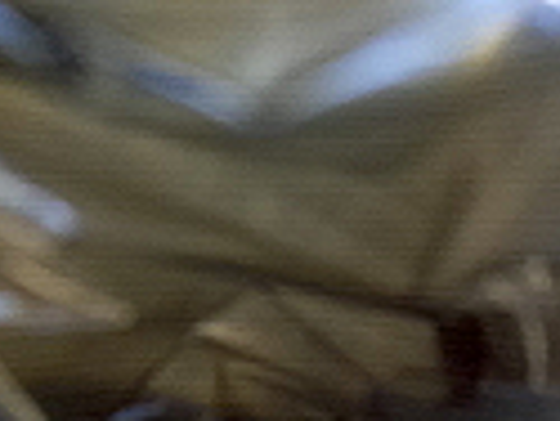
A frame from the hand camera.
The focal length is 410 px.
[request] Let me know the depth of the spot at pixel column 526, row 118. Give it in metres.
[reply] 0.141
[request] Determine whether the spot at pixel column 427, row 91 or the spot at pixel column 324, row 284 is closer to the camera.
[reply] spot at pixel column 324, row 284
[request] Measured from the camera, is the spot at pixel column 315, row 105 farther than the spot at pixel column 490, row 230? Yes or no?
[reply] yes
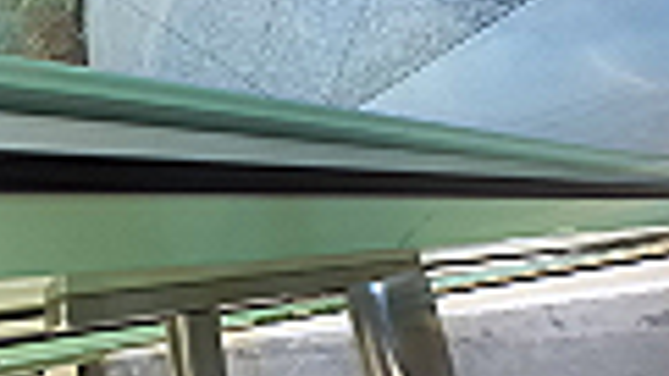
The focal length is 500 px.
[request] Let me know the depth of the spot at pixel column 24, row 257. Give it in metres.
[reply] 0.122
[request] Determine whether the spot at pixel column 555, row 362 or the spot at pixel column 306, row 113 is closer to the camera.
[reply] spot at pixel column 306, row 113
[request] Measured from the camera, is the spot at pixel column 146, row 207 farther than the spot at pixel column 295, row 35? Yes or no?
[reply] no
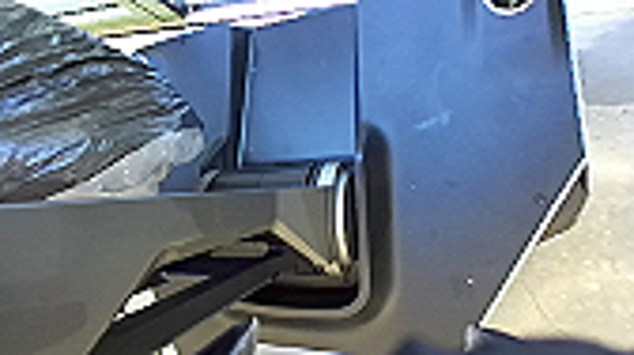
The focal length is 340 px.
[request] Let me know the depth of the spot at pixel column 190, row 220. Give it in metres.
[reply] 0.178
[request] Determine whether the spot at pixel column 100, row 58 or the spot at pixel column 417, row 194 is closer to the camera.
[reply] spot at pixel column 100, row 58
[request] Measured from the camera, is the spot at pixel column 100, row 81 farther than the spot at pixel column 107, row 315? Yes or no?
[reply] yes
